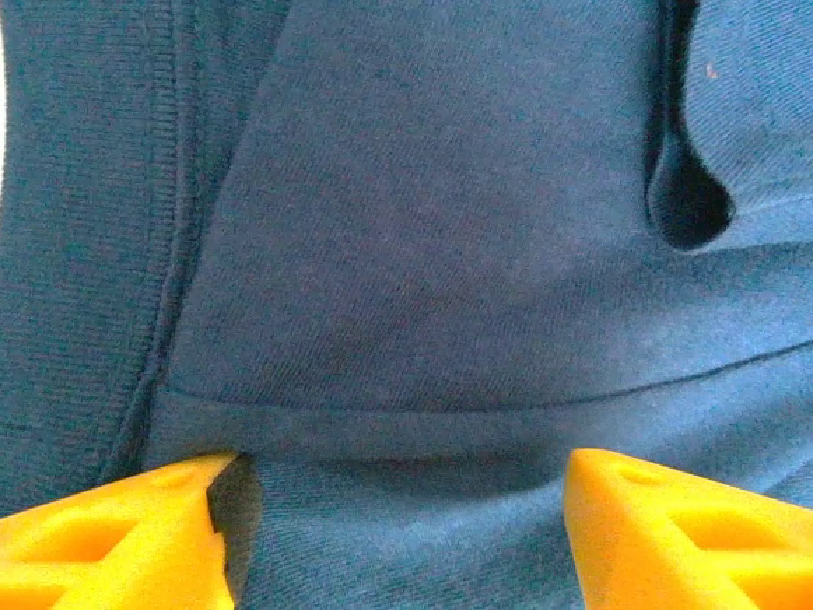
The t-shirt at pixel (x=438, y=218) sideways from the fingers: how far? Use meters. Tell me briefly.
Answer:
Close to 0.005 m to the right.
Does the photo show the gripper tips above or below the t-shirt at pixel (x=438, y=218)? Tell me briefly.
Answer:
The gripper tips appear below the t-shirt at pixel (x=438, y=218) in the photo.
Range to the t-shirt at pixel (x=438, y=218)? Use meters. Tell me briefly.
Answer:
0.085 m.
